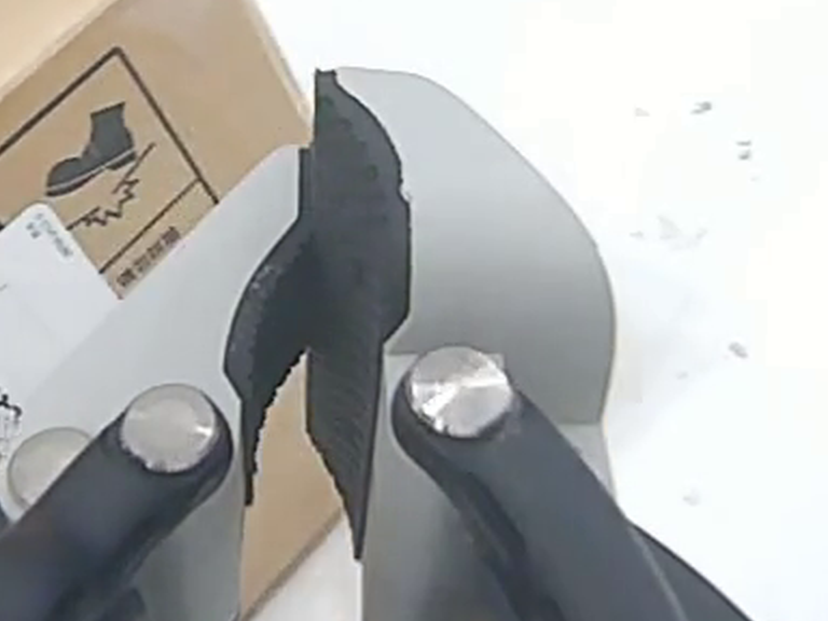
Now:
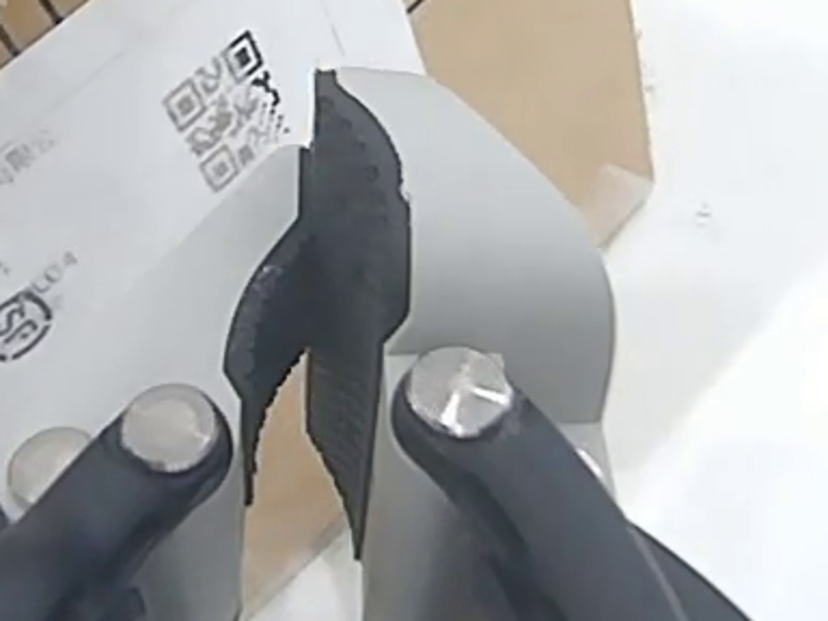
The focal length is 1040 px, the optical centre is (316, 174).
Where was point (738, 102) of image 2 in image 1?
hidden
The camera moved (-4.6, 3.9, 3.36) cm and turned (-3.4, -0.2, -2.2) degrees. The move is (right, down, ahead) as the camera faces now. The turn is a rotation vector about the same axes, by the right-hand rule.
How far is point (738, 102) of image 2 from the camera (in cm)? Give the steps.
In image 1: hidden, so can't triangulate
Depth by eye ≈ 25.3 cm
